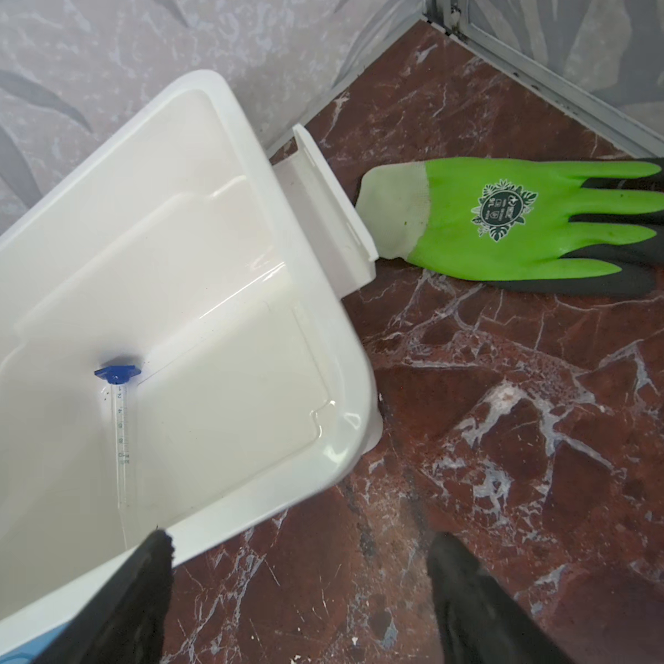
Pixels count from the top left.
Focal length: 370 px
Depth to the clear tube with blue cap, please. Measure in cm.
38.7
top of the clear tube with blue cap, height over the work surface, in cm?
3.4
